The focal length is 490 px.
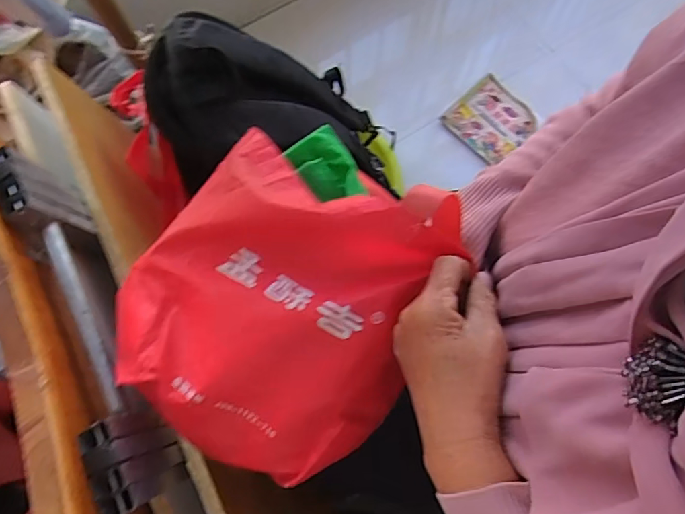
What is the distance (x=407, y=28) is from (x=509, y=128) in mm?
618

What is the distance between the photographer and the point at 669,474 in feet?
0.666

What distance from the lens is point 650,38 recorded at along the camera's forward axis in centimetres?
33.8

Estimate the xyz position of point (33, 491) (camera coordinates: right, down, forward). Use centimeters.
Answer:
(-20.4, 15.4, 31.6)

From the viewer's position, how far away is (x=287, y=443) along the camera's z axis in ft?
1.260

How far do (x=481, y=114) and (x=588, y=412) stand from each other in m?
0.918

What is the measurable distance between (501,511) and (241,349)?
20.0cm

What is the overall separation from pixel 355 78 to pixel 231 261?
1.291 metres

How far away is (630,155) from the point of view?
280 mm

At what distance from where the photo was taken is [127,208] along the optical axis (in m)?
0.551

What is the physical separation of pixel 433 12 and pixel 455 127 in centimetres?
62.4

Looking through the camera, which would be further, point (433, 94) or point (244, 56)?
point (433, 94)

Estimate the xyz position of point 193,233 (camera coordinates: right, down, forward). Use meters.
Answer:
(-0.119, -0.018, 0.388)

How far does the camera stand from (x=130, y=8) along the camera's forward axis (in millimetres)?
976

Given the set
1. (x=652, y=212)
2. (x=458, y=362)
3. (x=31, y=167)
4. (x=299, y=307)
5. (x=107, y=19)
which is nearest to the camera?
(x=652, y=212)

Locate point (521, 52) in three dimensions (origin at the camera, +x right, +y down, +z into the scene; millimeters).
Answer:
(662, -758, 1866)

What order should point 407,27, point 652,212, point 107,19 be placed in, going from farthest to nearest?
point 407,27
point 107,19
point 652,212

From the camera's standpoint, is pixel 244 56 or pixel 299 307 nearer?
pixel 299 307

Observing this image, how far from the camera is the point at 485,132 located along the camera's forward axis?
3.455 ft

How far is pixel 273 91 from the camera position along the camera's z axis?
2.010 feet

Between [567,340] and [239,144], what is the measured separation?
0.998 ft

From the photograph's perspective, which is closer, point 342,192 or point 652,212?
point 652,212

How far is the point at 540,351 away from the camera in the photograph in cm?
30.3
